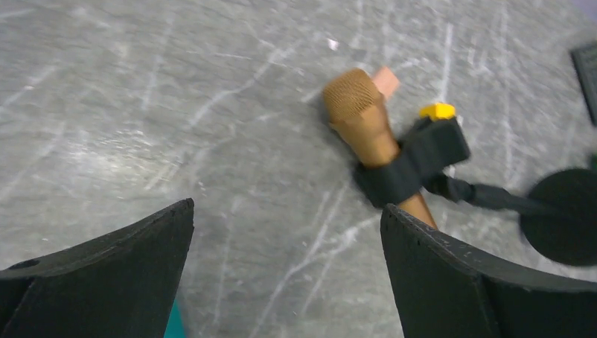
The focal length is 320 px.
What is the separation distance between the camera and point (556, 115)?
17.80 inches

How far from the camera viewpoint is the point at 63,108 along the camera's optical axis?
21.8 cm

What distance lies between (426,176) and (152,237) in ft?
0.76

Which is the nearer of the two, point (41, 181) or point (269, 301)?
point (41, 181)

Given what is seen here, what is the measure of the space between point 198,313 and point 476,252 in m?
0.21

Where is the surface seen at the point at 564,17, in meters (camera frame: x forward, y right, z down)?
(0.485, 0.406, -0.231)

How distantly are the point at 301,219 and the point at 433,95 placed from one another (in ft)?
0.69

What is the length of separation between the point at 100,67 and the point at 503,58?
455 millimetres

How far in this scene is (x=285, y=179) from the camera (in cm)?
27.8

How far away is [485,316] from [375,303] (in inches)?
10.18

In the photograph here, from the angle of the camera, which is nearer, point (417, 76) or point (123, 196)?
point (123, 196)

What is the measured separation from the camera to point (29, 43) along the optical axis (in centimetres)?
21.4

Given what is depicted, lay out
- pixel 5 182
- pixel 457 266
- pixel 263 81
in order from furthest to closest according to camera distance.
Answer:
1. pixel 263 81
2. pixel 5 182
3. pixel 457 266

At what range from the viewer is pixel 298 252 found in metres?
0.28

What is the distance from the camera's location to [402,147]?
0.895ft

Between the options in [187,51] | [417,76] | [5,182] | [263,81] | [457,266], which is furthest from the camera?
[417,76]

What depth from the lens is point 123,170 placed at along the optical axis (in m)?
0.23

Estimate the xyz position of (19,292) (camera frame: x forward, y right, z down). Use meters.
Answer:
(0.058, -0.051, 0.022)

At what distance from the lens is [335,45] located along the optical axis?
12.26 inches

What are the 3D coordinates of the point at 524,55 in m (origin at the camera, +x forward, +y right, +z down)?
(0.434, 0.309, -0.155)

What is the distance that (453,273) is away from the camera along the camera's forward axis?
0.08 meters

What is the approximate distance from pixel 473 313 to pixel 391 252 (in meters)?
0.06

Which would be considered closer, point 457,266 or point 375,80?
point 457,266
